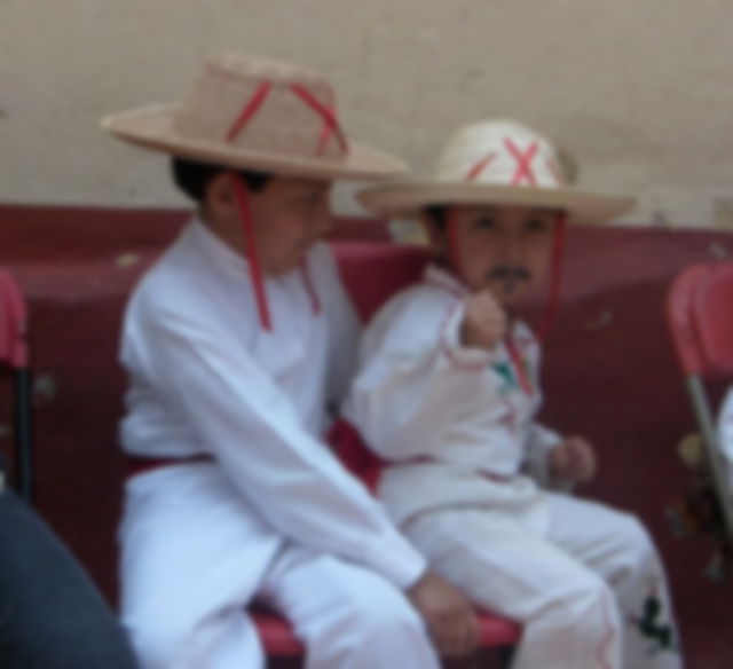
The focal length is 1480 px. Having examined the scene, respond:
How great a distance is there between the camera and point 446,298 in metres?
2.96

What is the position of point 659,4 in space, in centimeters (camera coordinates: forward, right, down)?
(387, 77, -87)

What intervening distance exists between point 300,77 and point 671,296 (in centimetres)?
99

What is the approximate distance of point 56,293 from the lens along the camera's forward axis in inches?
129

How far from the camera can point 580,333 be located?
12.2 feet

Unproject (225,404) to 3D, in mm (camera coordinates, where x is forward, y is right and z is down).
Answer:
(2633, -252, 126)

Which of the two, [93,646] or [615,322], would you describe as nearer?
[93,646]

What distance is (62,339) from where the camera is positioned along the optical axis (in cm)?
329

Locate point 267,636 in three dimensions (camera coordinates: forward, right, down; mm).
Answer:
(2500, -168, 511)

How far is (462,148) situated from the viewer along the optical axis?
311cm

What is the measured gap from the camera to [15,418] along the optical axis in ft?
9.45

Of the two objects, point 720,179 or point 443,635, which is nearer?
point 443,635

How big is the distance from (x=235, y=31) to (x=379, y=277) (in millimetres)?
729

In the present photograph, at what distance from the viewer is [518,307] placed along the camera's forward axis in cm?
364

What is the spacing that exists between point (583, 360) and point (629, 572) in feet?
2.83

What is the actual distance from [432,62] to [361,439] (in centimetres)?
121

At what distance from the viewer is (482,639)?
2.62 metres

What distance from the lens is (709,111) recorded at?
396 centimetres

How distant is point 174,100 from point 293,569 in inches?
52.8

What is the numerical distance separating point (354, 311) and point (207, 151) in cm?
66

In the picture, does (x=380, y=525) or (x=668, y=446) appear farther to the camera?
(x=668, y=446)
